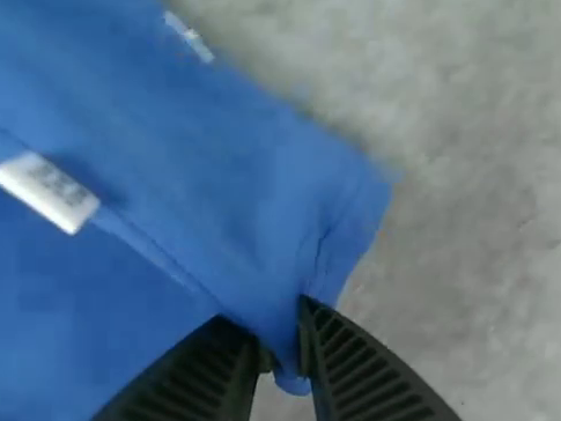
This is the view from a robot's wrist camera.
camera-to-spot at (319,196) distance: 183 mm
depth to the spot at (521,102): 221 mm
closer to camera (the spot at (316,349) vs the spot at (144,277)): The spot at (316,349)
